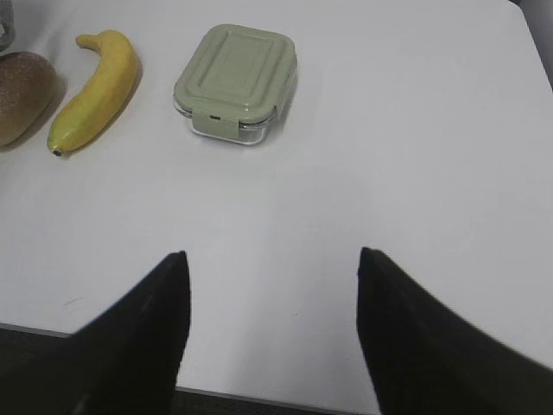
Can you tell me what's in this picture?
A white tabletop holds a yellow banana, a clear container with a grey-green lid and a brown rounded object at the left edge, with two dark gripper fingers in the foreground.
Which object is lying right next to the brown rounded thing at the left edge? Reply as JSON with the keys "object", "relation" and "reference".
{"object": "banana", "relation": "next to", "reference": "brown rounded thing"}
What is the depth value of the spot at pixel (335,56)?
54.4 cm
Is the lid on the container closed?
Yes, the container's lid is closed.
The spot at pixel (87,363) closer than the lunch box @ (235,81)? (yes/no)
yes
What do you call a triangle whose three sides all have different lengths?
A scalene triangle
